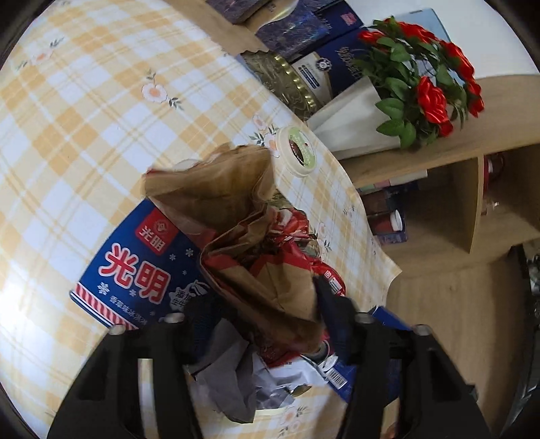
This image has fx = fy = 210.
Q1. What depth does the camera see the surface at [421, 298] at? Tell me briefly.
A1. The surface at [421, 298] lies at roughly 59.8 cm from the camera.

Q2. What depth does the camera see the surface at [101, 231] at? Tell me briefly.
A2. The surface at [101, 231] lies at roughly 11.6 cm from the camera.

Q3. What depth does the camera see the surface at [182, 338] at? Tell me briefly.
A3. The surface at [182, 338] lies at roughly 6.9 cm from the camera.

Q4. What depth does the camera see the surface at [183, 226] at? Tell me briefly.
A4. The surface at [183, 226] lies at roughly 12.5 cm from the camera.

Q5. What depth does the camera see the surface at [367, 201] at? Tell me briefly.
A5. The surface at [367, 201] lies at roughly 57.1 cm from the camera.

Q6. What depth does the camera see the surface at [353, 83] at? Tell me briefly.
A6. The surface at [353, 83] lies at roughly 46.1 cm from the camera.

